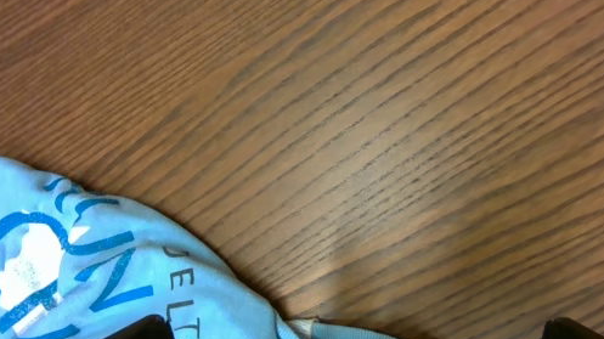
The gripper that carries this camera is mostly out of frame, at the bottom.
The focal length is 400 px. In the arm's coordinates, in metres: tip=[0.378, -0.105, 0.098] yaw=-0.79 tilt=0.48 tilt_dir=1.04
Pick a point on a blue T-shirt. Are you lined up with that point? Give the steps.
Blue T-shirt: at (88, 265)
Where the gripper would land: (384, 268)
Offset right in the picture ≈ -0.144 m
Offset up in the picture ≈ 0.001 m
Picture right, in the arm's axes = (cos(yaw), sin(yaw)) = (cos(-0.79), sin(-0.79)) = (0.704, -0.710)
Picture up, in the arm's axes = (-sin(yaw), cos(yaw)) = (0.710, 0.704)
Move = offset right × picture right + offset up × picture up = -0.144 × (0.704, -0.710) + 0.001 × (0.710, 0.704) = (-0.101, 0.103) m
New position = tip + move = (0.378, -0.105) + (-0.101, 0.103) = (0.277, -0.002) m
Length of the move = √((-0.101)² + 0.103²) = 0.144 m
Lined up (within 0.02 m)? 0.144 ≥ 0.02, so no
